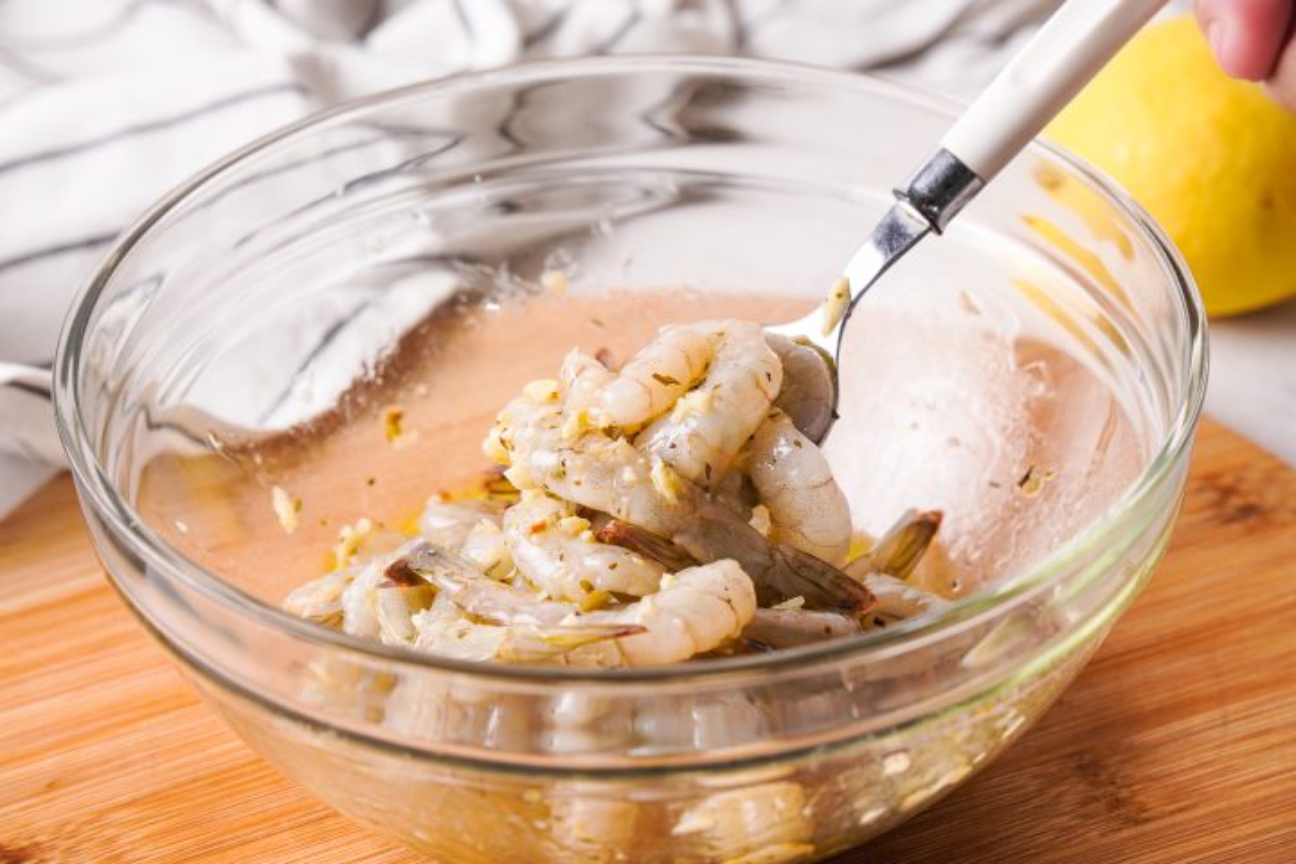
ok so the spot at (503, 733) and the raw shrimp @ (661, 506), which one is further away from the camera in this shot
Ranking the spot at (503, 733) and the raw shrimp @ (661, 506) by depth, the farther comes out as the raw shrimp @ (661, 506).
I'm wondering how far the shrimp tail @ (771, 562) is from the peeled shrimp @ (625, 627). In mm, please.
The segment joining the peeled shrimp @ (625, 627) and the shrimp tail @ (771, 562) has a length of 54 mm.
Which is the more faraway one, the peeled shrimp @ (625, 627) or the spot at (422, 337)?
Measured from the camera, the farther of the peeled shrimp @ (625, 627) and the spot at (422, 337) is the spot at (422, 337).
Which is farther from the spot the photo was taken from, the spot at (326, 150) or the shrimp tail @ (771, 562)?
Between the spot at (326, 150) and the shrimp tail @ (771, 562), the one lying at greater depth is the spot at (326, 150).
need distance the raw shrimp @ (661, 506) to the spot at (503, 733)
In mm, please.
The raw shrimp @ (661, 506) and the spot at (503, 733) are 78 mm apart.
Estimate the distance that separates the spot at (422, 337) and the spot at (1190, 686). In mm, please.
The vector from the spot at (422, 337) to the spot at (1190, 686) has a length of 202 mm.
